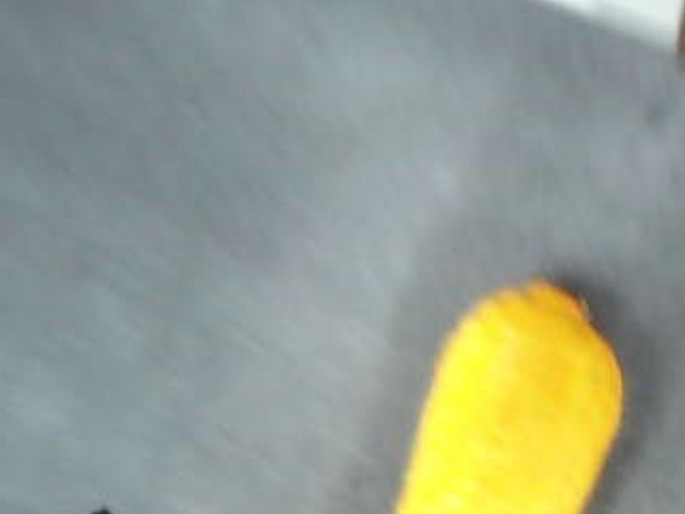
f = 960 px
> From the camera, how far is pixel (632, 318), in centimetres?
23.4
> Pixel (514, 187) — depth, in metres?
0.249
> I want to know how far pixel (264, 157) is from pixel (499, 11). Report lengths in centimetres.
7.4
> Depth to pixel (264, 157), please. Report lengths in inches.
10.5
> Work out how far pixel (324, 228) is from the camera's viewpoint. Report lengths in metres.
0.259
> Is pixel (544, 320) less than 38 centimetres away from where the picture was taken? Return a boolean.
True
